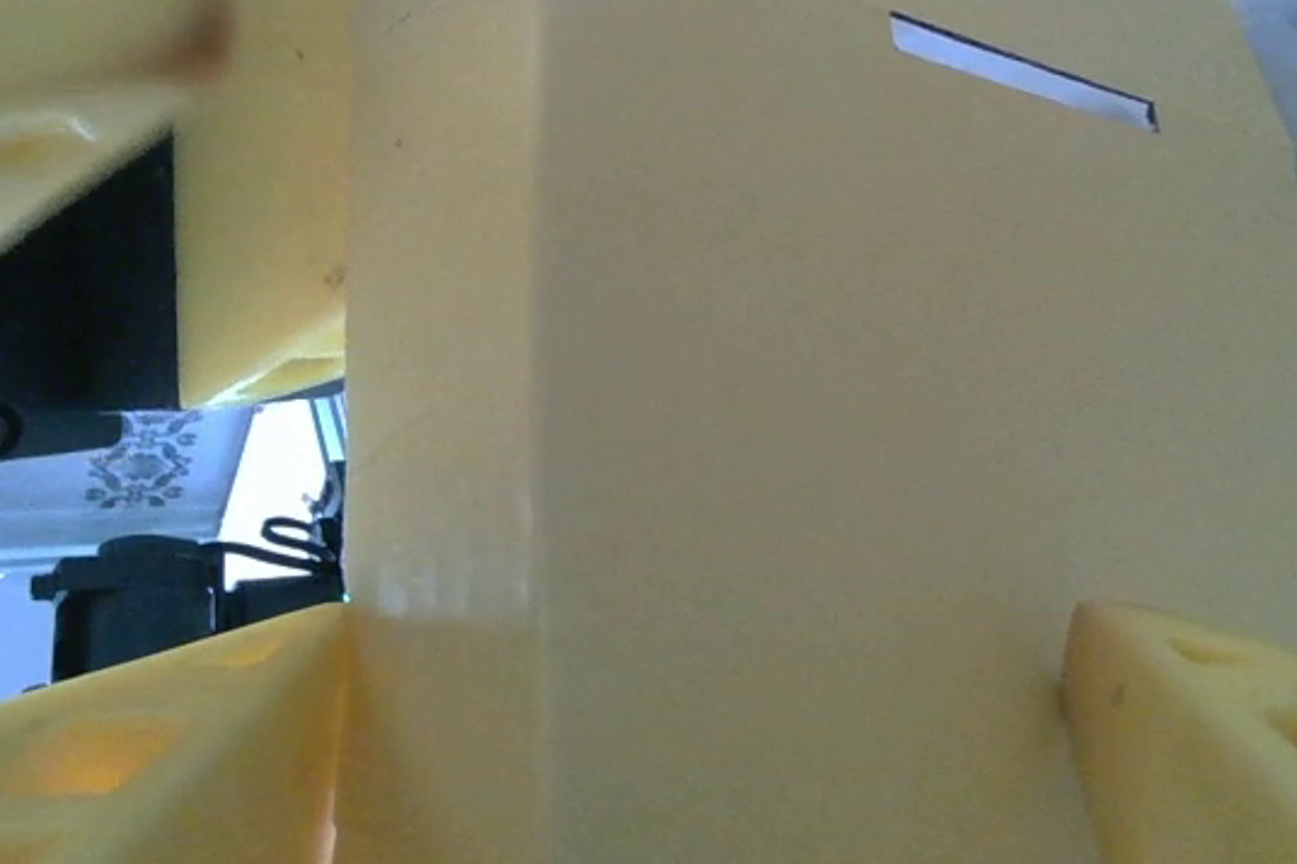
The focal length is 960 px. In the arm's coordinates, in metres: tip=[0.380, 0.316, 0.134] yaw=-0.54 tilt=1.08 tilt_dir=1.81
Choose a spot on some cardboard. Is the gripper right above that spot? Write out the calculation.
Cardboard: at (799, 354)
Where the gripper would land: (728, 653)
Gap right in the image ≈ 0.013 m
Gap up in the image ≈ 0.027 m
Image right, in the arm's axes = (cos(yaw), sin(yaw)) = (cos(-0.54), sin(-0.54)) = (0.858, -0.514)
Image up, in the arm's axes = (-sin(yaw), cos(yaw)) = (0.514, 0.858)
Move = gap right * image right + gap up * image up = 0.013 * (0.858, -0.514) + 0.027 * (0.514, 0.858) = (0.025, 0.016) m
Target = tip + move = (0.380, 0.316) + (0.025, 0.016) = (0.405, 0.332) m
Distance to move = sqrt(0.025^2 + 0.016^2) = 0.030 m
Lined up (within 0.02 m)? 0.030 >= 0.02, so no
